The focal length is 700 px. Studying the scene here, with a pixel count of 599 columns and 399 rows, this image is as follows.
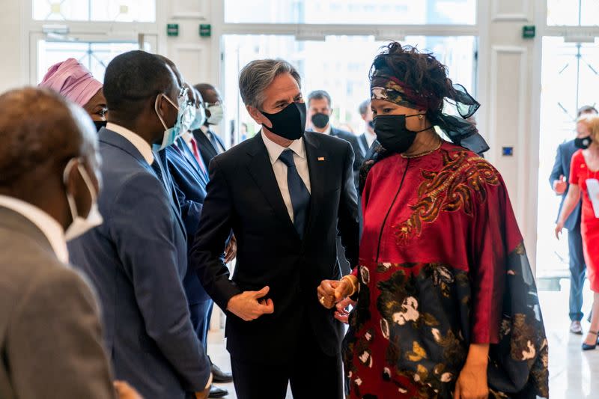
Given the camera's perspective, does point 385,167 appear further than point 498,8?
No

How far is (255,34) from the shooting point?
272 inches

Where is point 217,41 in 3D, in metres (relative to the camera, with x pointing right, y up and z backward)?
(-0.80, 1.54, -6.82)

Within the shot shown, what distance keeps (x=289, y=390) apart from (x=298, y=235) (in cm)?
259

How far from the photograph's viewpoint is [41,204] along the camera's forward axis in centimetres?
112

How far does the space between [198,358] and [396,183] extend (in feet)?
2.70

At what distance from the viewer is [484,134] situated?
7.00m

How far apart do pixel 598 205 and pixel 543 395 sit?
13.6 feet

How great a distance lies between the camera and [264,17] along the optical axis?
22.7 ft

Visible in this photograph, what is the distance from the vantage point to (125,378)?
1.93 metres

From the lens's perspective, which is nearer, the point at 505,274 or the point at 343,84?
the point at 505,274

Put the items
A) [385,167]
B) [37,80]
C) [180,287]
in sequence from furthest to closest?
[37,80] > [385,167] > [180,287]

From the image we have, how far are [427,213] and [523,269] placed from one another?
32 centimetres

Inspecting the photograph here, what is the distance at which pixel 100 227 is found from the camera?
6.16ft

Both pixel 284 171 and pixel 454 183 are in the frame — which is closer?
pixel 454 183

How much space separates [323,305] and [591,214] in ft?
13.7

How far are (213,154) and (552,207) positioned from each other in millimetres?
4051

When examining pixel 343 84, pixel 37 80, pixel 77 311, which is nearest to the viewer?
pixel 77 311

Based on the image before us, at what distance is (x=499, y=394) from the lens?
6.69 feet

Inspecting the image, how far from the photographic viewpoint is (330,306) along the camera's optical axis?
2350 millimetres

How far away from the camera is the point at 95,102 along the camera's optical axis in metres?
2.84

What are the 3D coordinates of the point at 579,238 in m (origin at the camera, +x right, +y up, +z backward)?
(2.49, -0.35, -6.25)

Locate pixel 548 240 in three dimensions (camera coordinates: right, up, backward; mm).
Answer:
(2608, -431, -7355)
